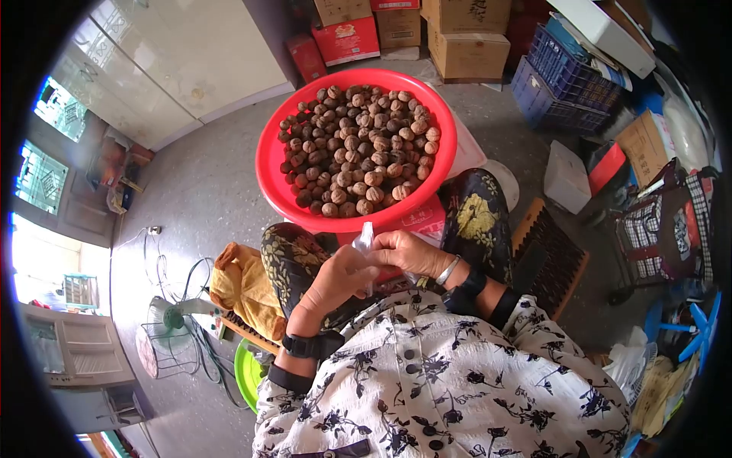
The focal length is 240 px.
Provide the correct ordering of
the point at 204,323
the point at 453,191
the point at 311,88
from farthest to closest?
the point at 204,323, the point at 311,88, the point at 453,191

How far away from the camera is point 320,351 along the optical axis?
33.8cm

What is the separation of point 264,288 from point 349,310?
261 millimetres

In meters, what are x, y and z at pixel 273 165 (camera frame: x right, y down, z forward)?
(-0.252, -0.172, 0.548)

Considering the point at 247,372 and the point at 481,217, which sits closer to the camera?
the point at 481,217

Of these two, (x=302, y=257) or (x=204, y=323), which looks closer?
(x=302, y=257)

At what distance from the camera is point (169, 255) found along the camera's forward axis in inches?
43.97

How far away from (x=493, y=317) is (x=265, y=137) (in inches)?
27.81

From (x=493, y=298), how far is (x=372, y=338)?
0.680 feet

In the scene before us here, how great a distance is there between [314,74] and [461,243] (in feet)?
4.344

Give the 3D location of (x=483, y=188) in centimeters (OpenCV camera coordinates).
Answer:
(22.9, -9.0, 43.5)

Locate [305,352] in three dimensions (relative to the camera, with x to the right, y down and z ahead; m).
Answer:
(-0.103, 0.186, 0.323)

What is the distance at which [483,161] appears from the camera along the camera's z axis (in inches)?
23.41

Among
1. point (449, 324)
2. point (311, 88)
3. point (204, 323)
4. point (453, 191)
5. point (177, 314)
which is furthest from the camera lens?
point (204, 323)

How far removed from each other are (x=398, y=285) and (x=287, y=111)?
56.2cm

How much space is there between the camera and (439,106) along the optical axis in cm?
48.9

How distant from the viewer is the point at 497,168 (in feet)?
2.488

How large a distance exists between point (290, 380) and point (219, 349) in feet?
3.235

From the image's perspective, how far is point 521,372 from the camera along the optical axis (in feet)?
0.647

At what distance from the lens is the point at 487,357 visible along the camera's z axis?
0.218 m

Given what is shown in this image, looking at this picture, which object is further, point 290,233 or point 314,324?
point 290,233

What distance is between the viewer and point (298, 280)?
454mm

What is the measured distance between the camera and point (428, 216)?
578mm
